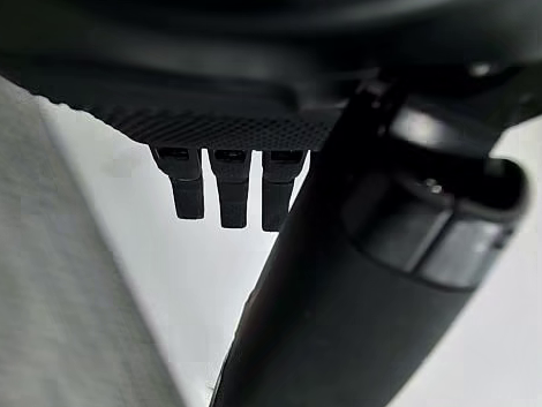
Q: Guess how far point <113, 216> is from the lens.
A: 64.8 cm
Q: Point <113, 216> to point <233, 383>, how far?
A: 64.9 cm
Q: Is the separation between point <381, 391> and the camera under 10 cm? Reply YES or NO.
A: YES
